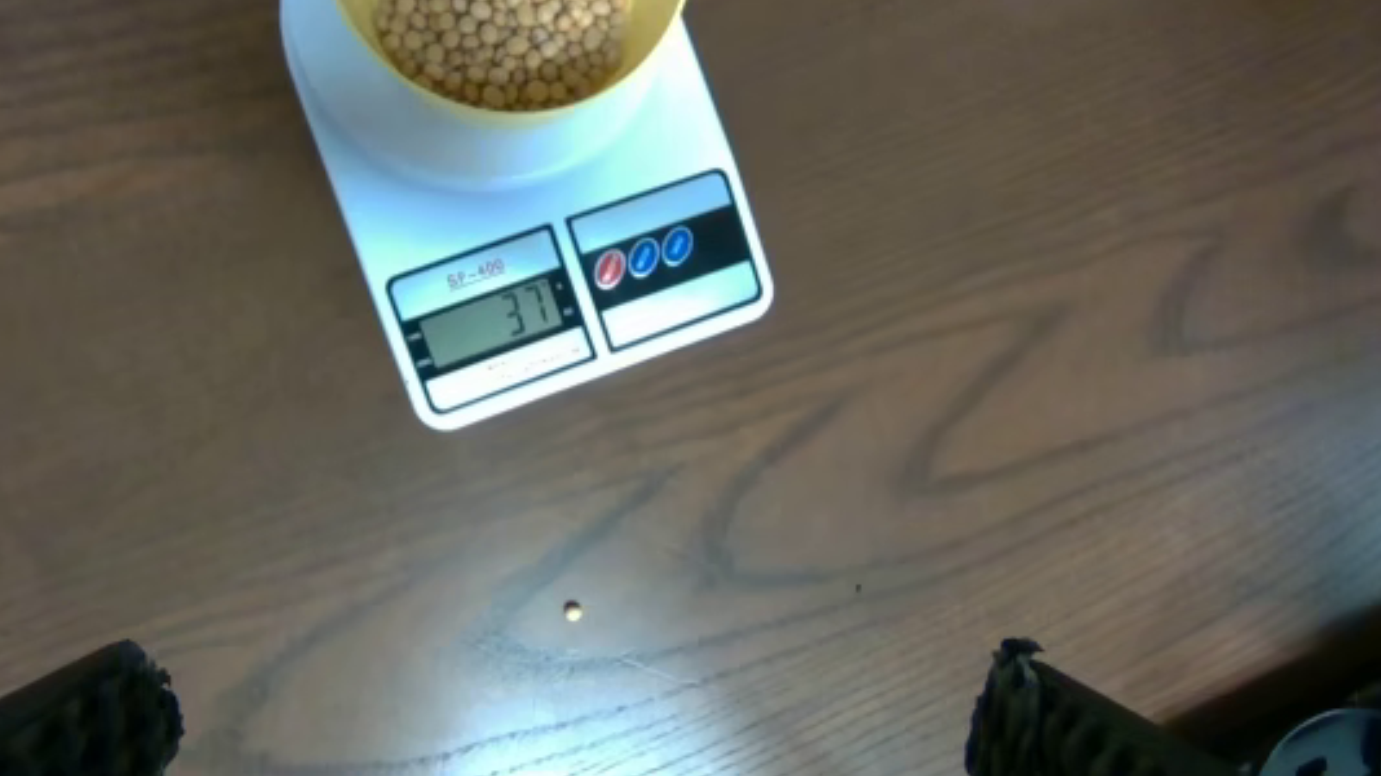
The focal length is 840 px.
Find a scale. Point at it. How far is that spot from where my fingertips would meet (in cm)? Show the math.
Where the fingertips would meet: pixel (573, 708), depth ≈ 9.5 cm
Scale: pixel (559, 252), depth ≈ 32.8 cm
Ahead = object depth - fingertip depth = 32.8 - 9.5 = 23.3 cm
Right of the fingertips ≈ -0.8 cm
Down from the fingertips ≈ -9.5 cm
Straight-line distance = √(ahead² + right² + down²) = √(23.3² + (-0.8)² + (-9.5)²) = 25.2 cm
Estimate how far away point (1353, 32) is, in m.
0.400
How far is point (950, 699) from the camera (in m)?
0.362
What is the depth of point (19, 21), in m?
0.327
